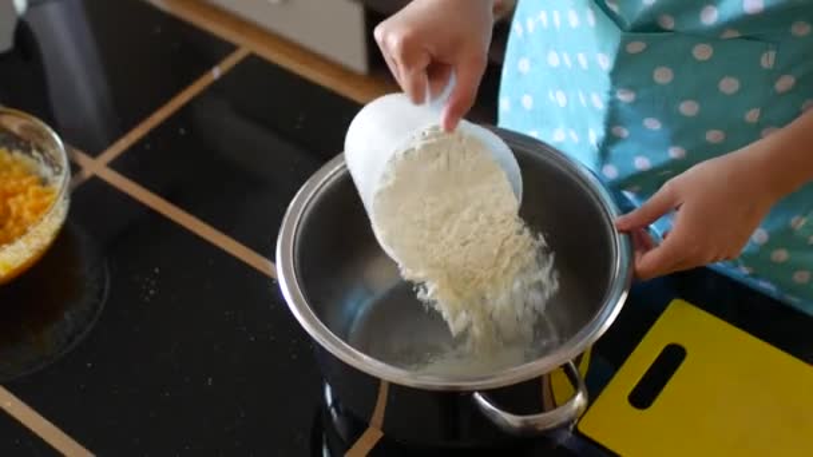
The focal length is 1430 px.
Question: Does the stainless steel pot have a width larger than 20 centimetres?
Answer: Yes

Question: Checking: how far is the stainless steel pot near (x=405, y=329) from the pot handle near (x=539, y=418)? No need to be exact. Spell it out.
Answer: Twenty centimetres

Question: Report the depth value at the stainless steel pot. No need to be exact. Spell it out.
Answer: One hundred fifteen centimetres

